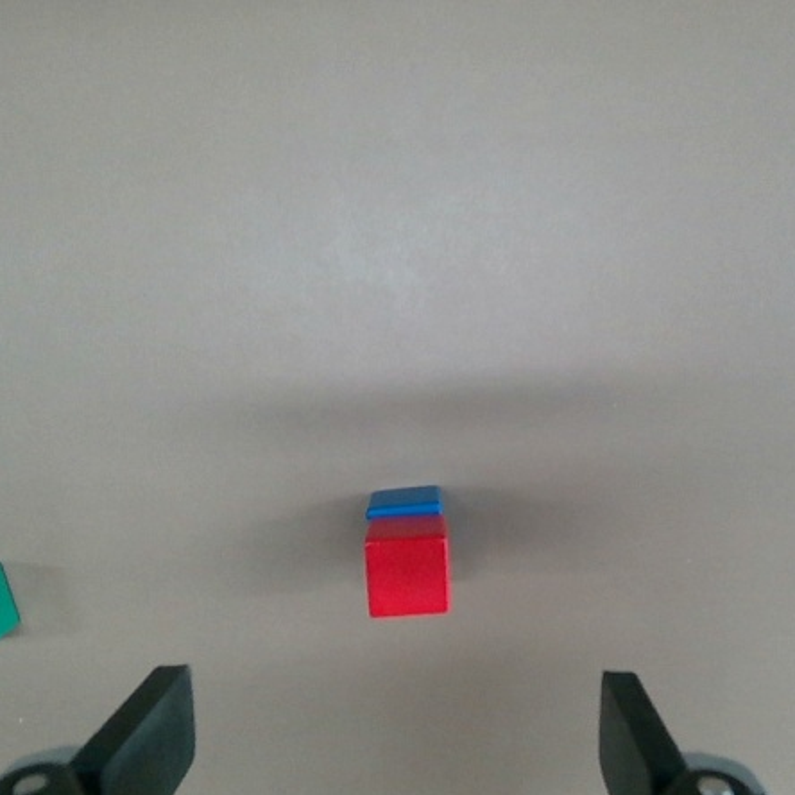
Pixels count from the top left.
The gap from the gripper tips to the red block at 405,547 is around 24.8 cm.
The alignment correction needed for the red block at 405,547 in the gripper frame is 1.2 cm to the left and 3.7 cm down.
